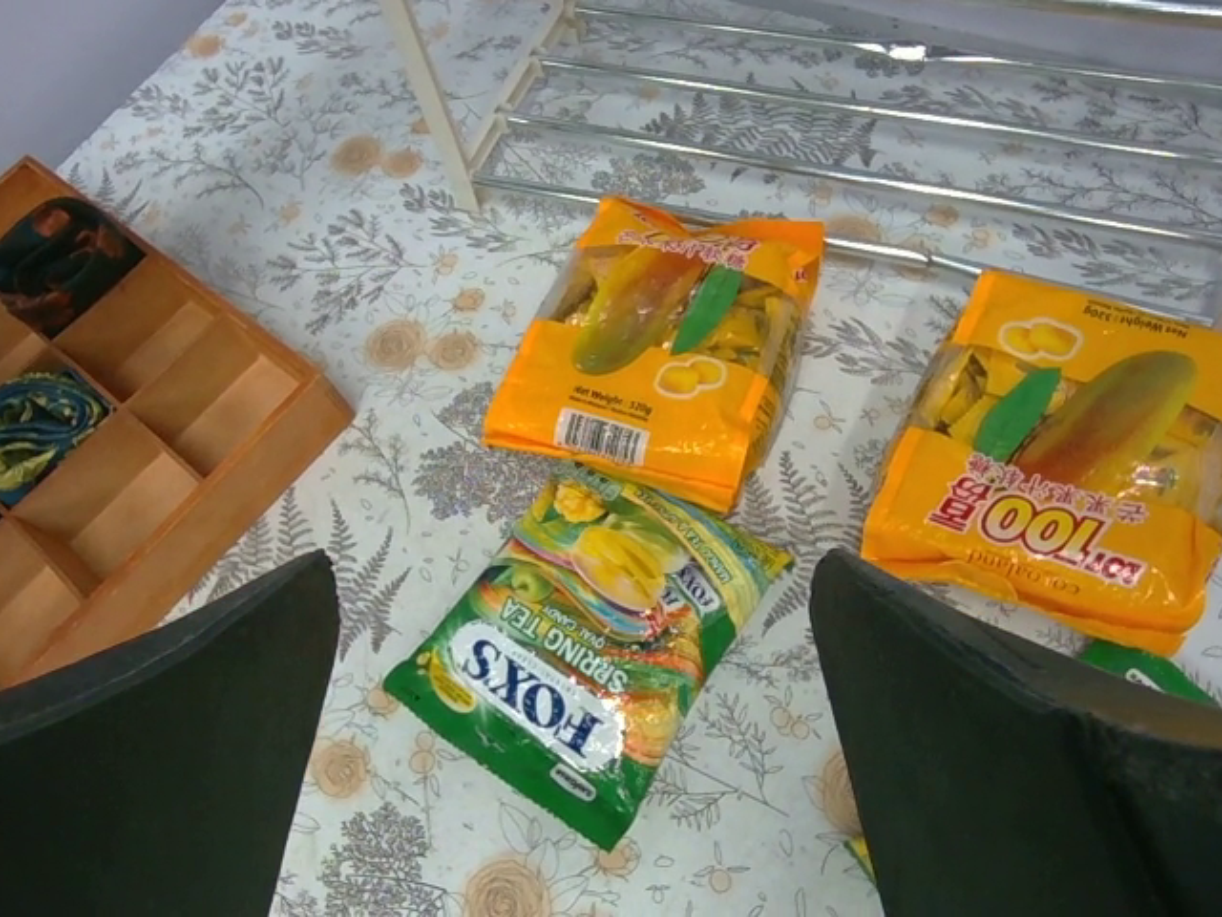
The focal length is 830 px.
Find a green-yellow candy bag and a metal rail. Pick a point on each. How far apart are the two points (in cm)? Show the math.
Green-yellow candy bag: pixel (554, 677), depth ~ 38.9 cm
Metal rail: pixel (1219, 161), depth ~ 47.3 cm
Difference in the image plane ~ 47.2 cm
Depth difference = 47.3 - 38.9 = 8.4 cm
Total distance = sqrt(difference in the image plane**2 + depth difference**2) = sqrt(47.2**2 + 8.4**2) = 47.9 cm
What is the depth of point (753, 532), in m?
0.43
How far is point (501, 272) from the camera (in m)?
0.54
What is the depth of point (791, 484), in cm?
43.7
